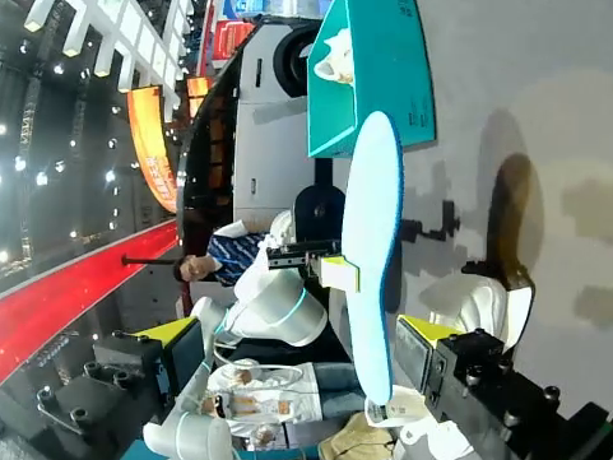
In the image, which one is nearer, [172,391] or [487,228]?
[172,391]

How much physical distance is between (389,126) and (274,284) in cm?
33.5

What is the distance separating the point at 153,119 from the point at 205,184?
4.146 metres

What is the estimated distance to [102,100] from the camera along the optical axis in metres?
4.412

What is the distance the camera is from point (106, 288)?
4.916 m

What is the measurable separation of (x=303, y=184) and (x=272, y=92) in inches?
40.09

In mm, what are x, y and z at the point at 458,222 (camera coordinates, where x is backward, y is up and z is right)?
(-344, 10, 217)

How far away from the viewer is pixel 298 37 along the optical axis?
2417 mm

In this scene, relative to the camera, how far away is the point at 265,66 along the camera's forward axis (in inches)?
95.84

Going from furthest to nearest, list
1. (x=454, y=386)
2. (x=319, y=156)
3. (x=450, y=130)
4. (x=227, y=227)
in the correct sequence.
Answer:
(x=227, y=227), (x=319, y=156), (x=450, y=130), (x=454, y=386)

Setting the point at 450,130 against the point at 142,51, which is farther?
the point at 142,51

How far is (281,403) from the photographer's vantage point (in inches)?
51.82

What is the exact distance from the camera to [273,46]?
2.412 metres

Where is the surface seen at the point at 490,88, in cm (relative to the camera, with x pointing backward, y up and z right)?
(-24.4, 17.3, 23.0)

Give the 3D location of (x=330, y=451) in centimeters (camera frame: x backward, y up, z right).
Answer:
(-148.5, -163.2, 19.1)

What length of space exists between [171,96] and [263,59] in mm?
4539

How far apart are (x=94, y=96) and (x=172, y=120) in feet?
7.005

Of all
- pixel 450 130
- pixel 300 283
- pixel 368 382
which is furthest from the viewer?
pixel 300 283

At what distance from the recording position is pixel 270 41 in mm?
2398

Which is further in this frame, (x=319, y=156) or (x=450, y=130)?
(x=319, y=156)

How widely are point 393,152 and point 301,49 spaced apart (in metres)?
2.991

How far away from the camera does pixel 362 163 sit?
0.695 ft

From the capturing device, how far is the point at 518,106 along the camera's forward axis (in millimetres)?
208
